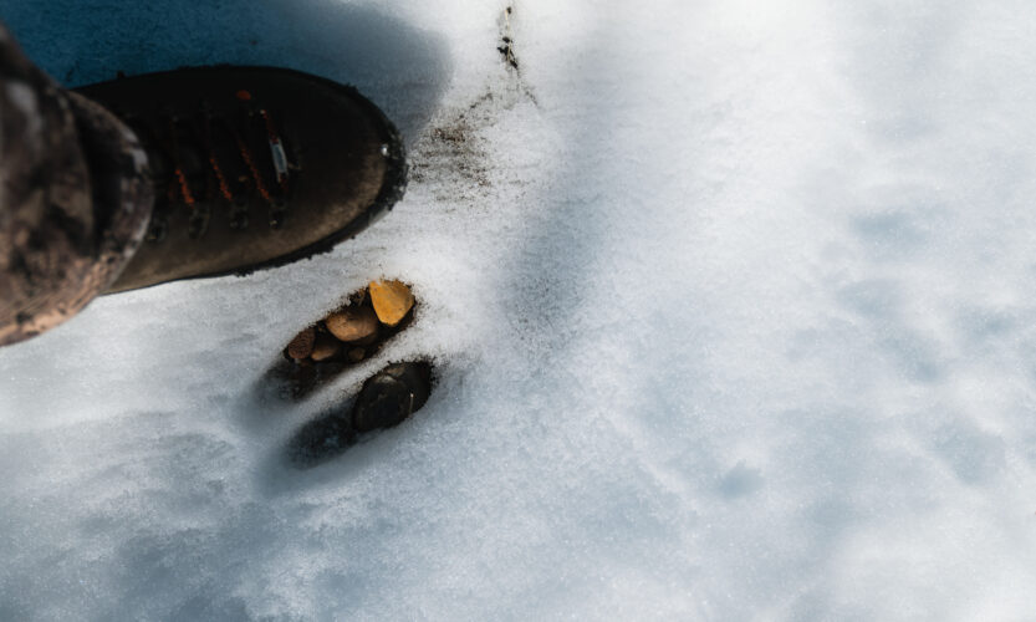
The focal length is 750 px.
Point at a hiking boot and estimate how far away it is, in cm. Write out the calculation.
Position in the image: (251, 168)
Endpoints: (152, 171), (403, 163)
Size in the image = √((403 − 152)² + (171 − 163)²) = 251 px
True size ≈ 17.5 cm
Depth = focal length × true size / size in the image = 750 × 17.5 / 251 = 52.3 cm
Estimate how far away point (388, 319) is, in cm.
59.1
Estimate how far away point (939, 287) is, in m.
0.601
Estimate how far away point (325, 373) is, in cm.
60.3
